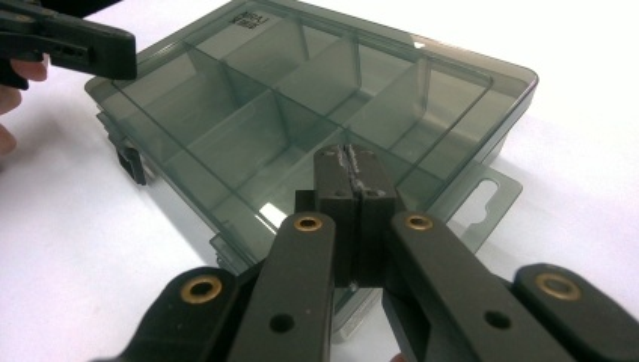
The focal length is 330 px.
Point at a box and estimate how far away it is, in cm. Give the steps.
Location: (302, 91)
Endpoints: (116, 148), (524, 108)
Apparent size = sqrt((524 - 116)**2 + (148 - 108)**2) = 410 px
Actual size ~ 20.1 cm
Depth = focal length * actual size / apparent size = 330 * 20.1 / 410 = 16.2 cm
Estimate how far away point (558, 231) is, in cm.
14.1
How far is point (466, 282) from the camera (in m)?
0.054
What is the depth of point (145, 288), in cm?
15.4
